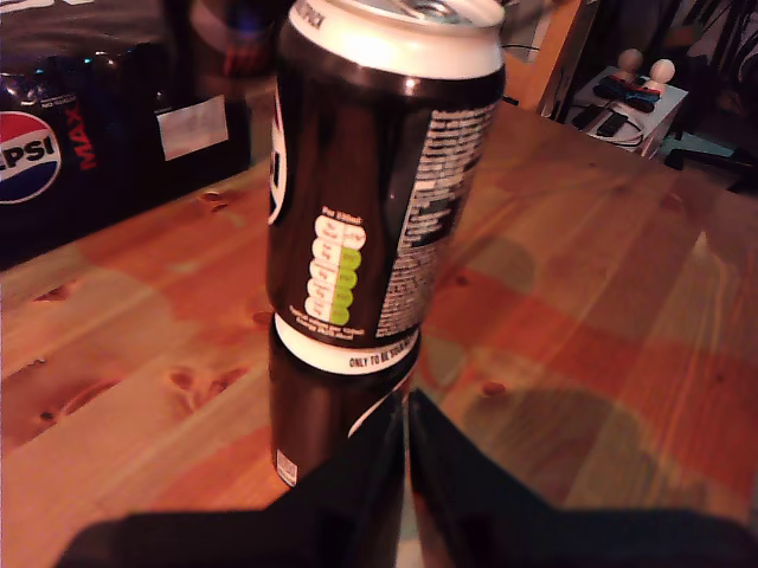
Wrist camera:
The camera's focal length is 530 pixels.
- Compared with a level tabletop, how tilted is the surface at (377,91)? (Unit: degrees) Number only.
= 79
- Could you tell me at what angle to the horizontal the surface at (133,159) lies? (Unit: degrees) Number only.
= 87
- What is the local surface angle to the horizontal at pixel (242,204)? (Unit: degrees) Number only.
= 0
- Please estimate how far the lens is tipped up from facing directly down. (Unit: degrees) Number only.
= 49
